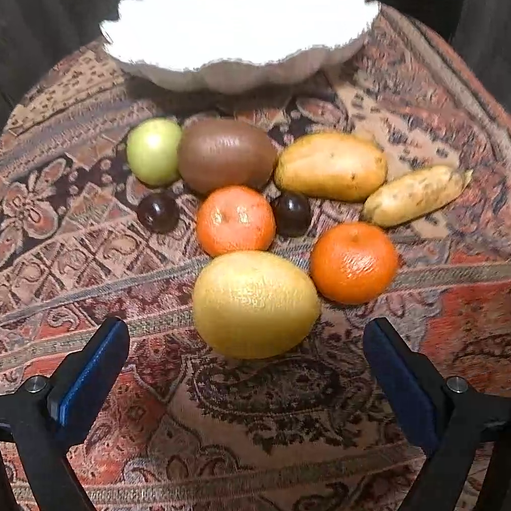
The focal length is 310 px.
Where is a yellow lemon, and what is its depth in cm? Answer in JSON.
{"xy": [256, 305], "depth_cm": 13.4}
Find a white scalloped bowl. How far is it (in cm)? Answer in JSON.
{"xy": [242, 27], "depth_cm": 31.3}
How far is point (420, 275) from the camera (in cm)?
17.1
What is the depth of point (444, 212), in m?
0.19
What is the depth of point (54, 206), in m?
0.23
